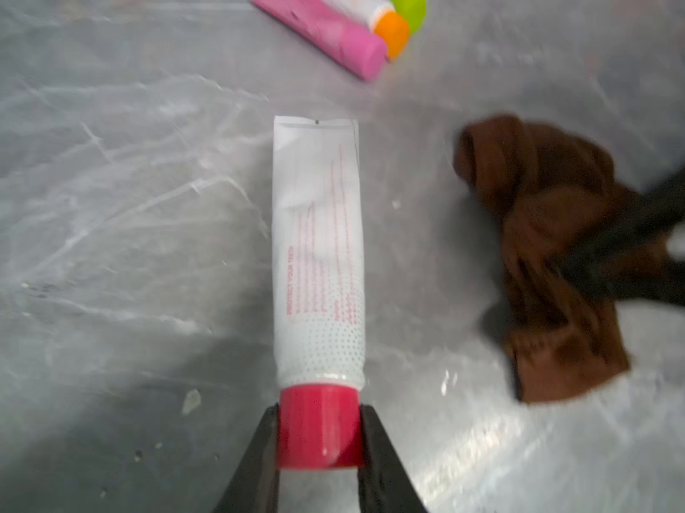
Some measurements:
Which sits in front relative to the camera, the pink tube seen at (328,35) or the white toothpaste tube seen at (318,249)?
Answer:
white toothpaste tube
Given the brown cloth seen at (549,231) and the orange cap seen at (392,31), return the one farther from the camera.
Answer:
orange cap
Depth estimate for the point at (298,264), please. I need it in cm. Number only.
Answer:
10.8
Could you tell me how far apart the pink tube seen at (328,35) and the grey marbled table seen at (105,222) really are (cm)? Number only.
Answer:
22.0
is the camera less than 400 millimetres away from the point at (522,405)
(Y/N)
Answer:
Y
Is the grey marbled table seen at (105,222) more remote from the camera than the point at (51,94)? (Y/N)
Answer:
N
